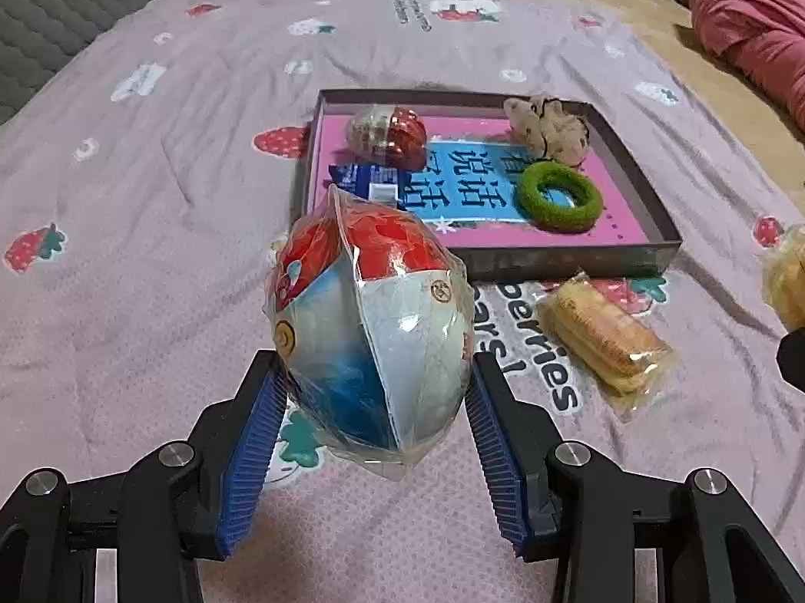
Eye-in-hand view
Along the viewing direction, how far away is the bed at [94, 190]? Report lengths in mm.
379
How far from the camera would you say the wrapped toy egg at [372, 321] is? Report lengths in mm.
98
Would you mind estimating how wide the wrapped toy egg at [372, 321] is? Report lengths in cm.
5.2
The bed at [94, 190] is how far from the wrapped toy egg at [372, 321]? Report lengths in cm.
38.7
